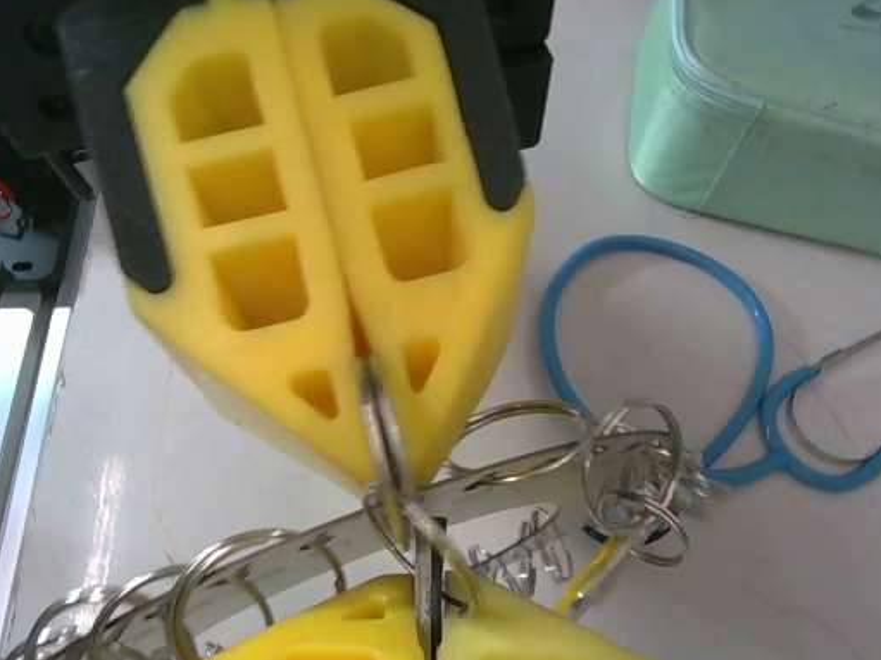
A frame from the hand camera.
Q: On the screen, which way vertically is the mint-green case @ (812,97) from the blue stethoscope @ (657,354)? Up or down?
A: Up
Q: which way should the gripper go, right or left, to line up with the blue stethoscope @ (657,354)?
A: Right
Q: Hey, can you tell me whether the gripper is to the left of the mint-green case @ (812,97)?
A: Yes
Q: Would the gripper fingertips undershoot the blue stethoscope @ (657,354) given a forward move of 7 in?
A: Yes
